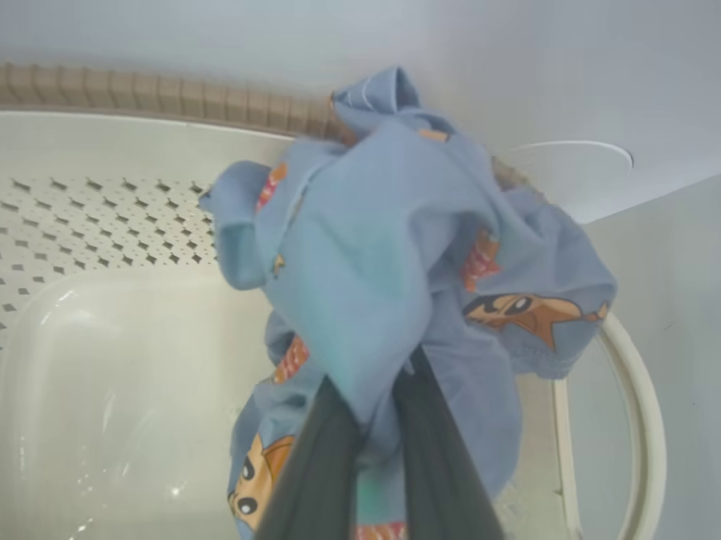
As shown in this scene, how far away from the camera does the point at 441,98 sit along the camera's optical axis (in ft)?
0.40

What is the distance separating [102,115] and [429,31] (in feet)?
0.31

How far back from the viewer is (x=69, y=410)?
0.696 feet

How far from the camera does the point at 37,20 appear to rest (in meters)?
0.09

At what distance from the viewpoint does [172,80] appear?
10.9cm

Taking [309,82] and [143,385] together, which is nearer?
[309,82]

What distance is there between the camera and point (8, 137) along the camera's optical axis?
0.358 ft

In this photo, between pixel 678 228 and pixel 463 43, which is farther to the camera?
pixel 678 228

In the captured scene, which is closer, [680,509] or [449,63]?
[449,63]

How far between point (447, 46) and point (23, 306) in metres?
0.24

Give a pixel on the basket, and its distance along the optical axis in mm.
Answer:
(98,86), 104 mm

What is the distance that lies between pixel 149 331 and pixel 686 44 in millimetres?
279

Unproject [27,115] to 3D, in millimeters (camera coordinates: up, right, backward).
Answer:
(43, -93, -104)

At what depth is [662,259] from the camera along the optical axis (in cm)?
33.6

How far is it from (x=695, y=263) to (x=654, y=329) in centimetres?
10.6

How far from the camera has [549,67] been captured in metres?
0.11

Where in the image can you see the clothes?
(376, 248)

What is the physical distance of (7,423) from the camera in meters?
0.20

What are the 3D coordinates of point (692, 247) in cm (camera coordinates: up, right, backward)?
(2.4, 35.1, -35.3)
